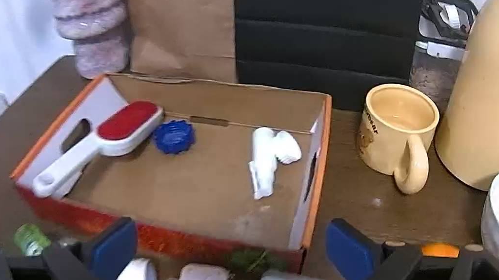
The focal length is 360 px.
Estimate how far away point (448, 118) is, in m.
0.415
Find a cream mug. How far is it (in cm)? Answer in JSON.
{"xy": [399, 130], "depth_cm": 38.0}
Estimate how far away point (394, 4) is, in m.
0.411
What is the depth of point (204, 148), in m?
0.487
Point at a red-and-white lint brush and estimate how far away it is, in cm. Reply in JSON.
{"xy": [105, 141], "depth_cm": 42.3}
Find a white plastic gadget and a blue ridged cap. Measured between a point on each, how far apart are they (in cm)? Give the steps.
White plastic gadget: pixel (268, 159), depth: about 42.9 cm
Blue ridged cap: pixel (174, 138), depth: about 47.6 cm
Gap in the image plane: about 12.2 cm
Depth gap = 47.6 - 42.9 = 4.7 cm
Total distance = sqrt(gap in the image plane^2 + depth gap^2) = sqrt(12.2^2 + 4.7^2) = 13.1 cm
